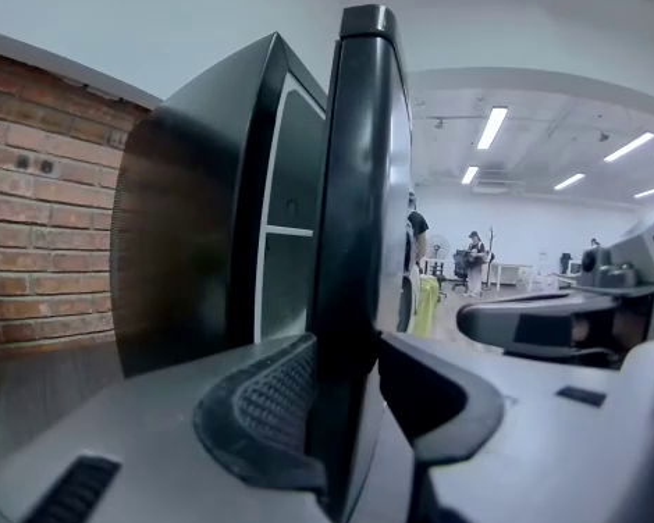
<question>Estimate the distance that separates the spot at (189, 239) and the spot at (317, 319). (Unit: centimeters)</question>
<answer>They're about 10.4 centimeters apart.</answer>
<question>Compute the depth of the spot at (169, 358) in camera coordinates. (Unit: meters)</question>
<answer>That's 0.164 meters.</answer>
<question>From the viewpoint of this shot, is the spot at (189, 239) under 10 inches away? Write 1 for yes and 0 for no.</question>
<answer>1</answer>
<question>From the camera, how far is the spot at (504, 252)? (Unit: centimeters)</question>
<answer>It's about 431.4 centimeters away.</answer>
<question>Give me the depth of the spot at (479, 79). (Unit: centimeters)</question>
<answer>81.6 centimeters, roughly.</answer>
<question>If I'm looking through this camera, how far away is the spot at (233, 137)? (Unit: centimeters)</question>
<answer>The spot at (233, 137) sits about 11.1 centimeters away.</answer>
